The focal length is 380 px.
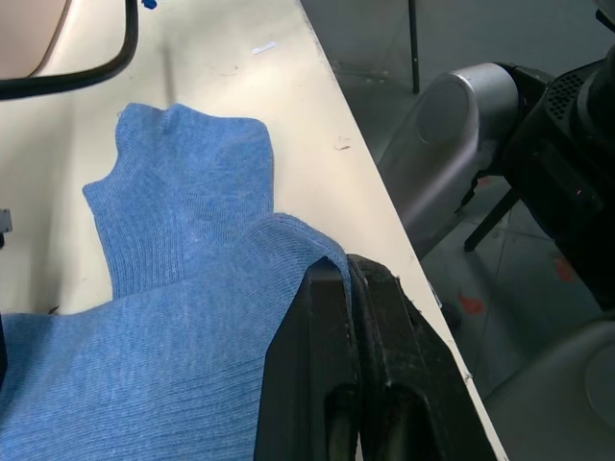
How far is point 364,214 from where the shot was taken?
6.49 inches

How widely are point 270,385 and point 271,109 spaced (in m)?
0.183

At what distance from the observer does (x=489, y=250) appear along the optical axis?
0.879m

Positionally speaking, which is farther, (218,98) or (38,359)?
(218,98)

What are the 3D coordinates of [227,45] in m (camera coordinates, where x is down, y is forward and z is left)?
(-0.130, 0.268, 0.058)

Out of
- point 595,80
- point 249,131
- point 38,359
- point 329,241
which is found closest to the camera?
point 329,241

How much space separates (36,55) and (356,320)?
1.093ft

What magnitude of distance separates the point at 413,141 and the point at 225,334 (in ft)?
1.073

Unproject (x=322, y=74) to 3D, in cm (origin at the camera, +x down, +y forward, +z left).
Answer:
(-9.1, 22.3, -0.8)

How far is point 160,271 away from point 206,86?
0.153m

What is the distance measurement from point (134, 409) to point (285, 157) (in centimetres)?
12.8

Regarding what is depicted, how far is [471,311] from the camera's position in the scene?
83.3cm

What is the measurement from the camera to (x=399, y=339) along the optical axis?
64 millimetres

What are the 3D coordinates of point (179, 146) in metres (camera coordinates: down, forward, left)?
(-0.040, 0.182, 0.062)

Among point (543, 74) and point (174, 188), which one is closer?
point (174, 188)

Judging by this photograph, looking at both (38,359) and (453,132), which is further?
(453,132)

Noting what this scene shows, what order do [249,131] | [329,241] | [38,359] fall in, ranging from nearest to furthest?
1. [329,241]
2. [38,359]
3. [249,131]

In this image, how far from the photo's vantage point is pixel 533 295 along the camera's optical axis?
82.1cm

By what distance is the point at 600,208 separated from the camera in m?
0.252

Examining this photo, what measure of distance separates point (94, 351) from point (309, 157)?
0.403 ft

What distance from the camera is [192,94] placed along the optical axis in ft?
0.812

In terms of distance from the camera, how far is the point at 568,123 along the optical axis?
0.271 metres

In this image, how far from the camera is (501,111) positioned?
1.080 feet
